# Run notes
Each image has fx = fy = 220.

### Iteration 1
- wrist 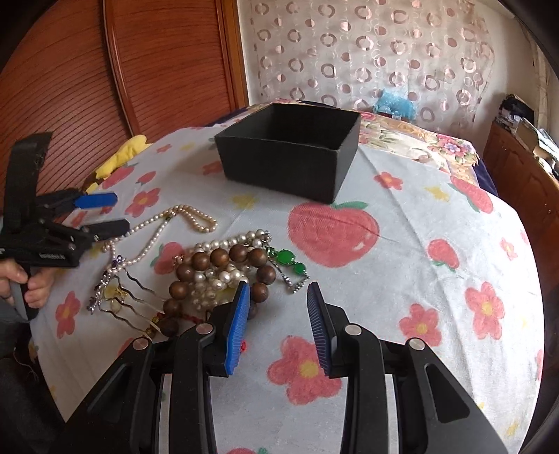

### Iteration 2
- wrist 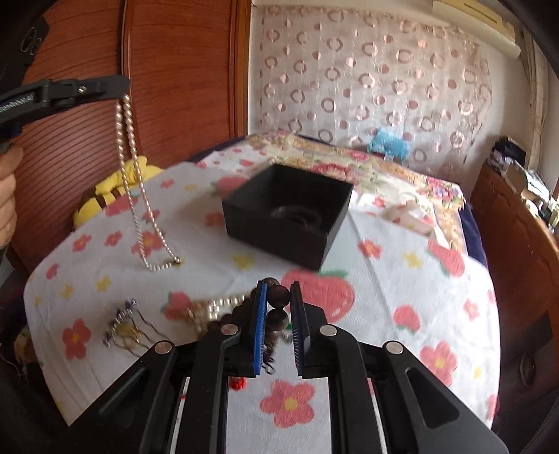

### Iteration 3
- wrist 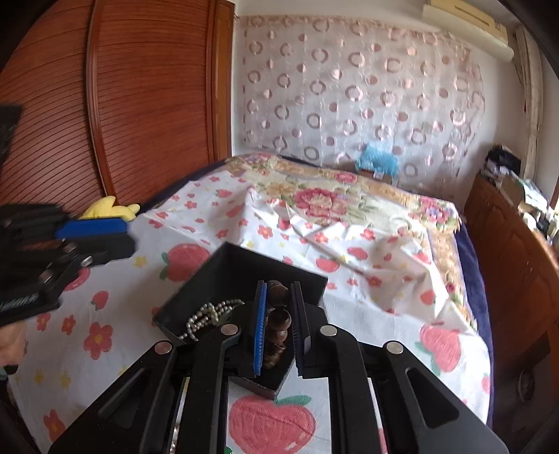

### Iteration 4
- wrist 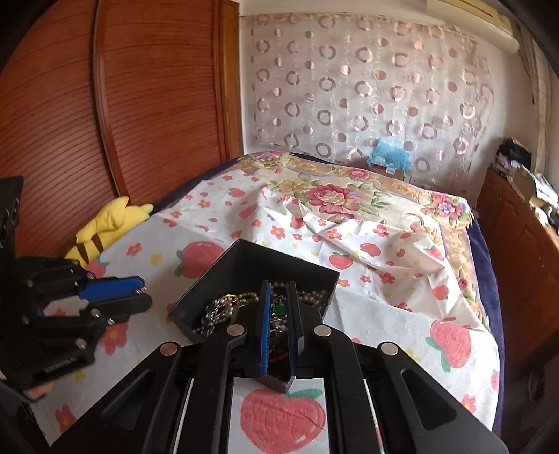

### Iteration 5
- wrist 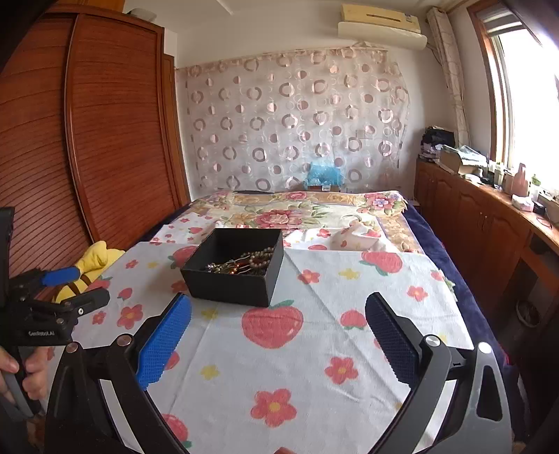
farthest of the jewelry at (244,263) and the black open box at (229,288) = The jewelry
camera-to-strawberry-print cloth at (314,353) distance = 21.9 cm
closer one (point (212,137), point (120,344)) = Point (120,344)
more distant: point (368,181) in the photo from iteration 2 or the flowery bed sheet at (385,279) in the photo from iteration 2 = Point (368,181) in the photo from iteration 2
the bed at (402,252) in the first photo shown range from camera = 15.7 cm
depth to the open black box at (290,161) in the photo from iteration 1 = 18.3 cm
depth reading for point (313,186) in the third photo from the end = 114.9 cm
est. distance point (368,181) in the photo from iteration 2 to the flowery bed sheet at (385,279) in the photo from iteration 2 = 93.3 cm
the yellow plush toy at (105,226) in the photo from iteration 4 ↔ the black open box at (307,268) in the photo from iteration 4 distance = 61.2 cm
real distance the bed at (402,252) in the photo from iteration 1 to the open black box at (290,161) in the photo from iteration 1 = 12.4 cm
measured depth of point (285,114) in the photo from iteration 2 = 199.7 cm
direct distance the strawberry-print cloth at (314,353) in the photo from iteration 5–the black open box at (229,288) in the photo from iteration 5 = 14.1 cm
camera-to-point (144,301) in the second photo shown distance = 19.7 cm
